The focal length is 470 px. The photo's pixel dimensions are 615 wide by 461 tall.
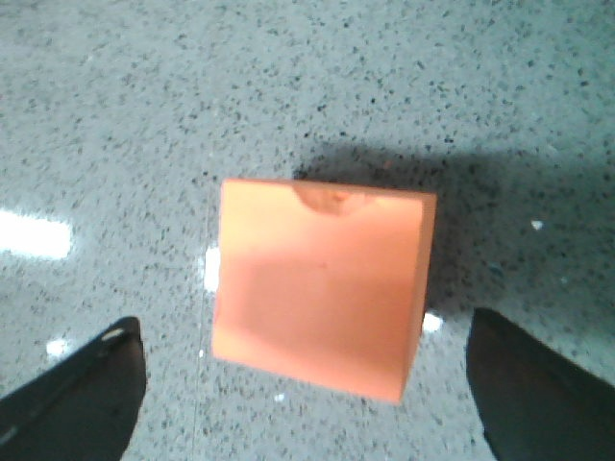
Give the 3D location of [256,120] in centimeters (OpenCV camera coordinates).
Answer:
(-2.2, -4.0, 18.7)

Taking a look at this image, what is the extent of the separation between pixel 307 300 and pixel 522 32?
11.3cm

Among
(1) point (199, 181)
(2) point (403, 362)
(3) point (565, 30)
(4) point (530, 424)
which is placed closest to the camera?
(4) point (530, 424)

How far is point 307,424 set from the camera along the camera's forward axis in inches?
7.51

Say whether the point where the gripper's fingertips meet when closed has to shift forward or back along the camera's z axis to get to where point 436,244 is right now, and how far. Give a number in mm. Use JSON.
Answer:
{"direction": "forward", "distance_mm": 53}

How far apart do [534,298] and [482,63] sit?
8.2cm

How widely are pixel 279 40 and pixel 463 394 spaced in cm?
14.8

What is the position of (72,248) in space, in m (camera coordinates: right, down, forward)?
(-0.110, 0.013, 0.218)

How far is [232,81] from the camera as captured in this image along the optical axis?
0.187 m

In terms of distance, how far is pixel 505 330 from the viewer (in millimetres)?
101

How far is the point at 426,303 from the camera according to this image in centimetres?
17.2

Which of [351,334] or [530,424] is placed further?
[351,334]

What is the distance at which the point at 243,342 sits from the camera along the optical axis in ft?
0.439

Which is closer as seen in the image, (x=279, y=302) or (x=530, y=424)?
(x=530, y=424)

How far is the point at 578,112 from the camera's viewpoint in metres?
0.153

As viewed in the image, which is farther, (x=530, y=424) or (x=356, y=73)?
(x=356, y=73)

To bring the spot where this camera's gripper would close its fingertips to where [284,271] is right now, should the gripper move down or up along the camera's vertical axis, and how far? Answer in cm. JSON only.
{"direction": "up", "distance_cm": 1.8}

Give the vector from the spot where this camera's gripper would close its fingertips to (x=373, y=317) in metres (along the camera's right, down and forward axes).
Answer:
(0.015, -0.007, 0.004)

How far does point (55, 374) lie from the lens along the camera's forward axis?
0.283 ft

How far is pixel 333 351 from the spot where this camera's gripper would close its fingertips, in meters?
0.010

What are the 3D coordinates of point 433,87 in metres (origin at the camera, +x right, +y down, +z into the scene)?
(0.043, -0.047, 0.166)

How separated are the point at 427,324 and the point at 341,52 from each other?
0.344ft

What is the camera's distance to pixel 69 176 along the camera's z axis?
0.216m

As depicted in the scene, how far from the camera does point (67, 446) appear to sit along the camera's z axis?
79 millimetres

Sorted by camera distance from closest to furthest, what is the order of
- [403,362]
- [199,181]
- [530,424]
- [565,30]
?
[530,424]
[403,362]
[565,30]
[199,181]

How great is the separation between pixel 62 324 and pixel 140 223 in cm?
6.6
